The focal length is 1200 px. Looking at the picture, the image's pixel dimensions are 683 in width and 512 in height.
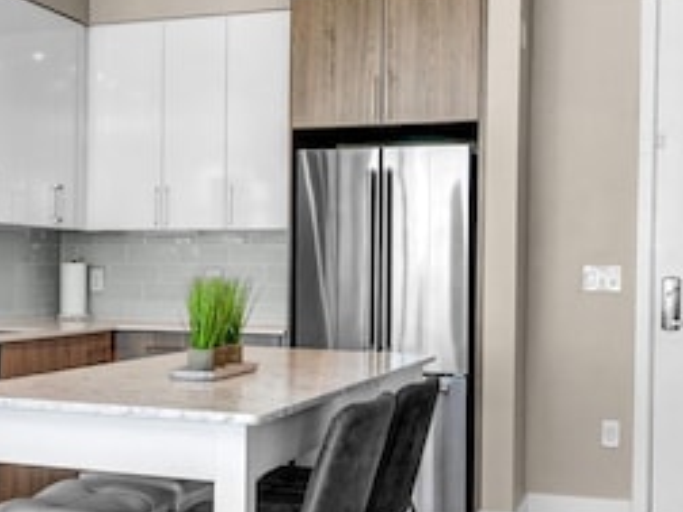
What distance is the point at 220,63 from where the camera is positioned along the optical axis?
579 centimetres

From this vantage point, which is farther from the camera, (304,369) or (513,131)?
(513,131)

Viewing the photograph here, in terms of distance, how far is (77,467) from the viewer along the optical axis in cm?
244

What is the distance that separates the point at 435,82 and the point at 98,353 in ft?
6.18

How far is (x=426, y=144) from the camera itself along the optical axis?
525 centimetres

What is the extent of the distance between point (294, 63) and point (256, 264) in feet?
3.71

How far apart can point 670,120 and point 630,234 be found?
1.71 feet

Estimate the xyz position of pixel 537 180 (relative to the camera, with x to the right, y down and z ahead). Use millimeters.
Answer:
(867, -341, 5663)

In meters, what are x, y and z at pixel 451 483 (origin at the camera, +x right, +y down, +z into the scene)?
(0.45, 0.95, 5.16)

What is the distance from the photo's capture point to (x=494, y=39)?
5217mm

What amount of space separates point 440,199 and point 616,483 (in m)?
1.52

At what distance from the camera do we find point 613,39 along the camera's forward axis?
5.60m

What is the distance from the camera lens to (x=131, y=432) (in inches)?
94.9

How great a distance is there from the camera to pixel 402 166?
17.2ft

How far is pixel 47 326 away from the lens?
17.8 feet

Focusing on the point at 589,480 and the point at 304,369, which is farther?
the point at 589,480

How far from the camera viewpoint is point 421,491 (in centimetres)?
515

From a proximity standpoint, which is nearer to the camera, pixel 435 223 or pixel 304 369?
pixel 304 369

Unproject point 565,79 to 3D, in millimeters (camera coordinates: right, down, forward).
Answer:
(978, -786, 5639)

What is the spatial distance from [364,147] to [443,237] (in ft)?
1.68

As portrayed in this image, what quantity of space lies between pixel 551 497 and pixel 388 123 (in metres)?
1.85
